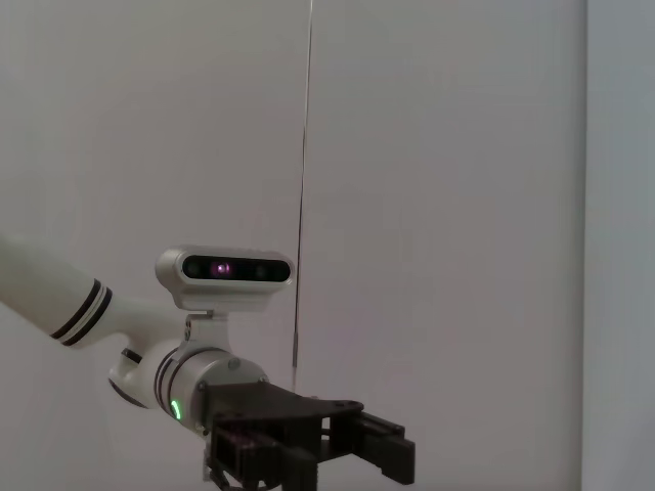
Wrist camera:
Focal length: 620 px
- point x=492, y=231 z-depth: 78.6 centimeters
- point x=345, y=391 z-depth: 75.4 centimeters
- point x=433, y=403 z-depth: 76.8 centimeters
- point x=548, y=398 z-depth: 78.7 centimeters
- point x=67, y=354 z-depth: 71.1 centimeters
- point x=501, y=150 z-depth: 79.0 centimeters
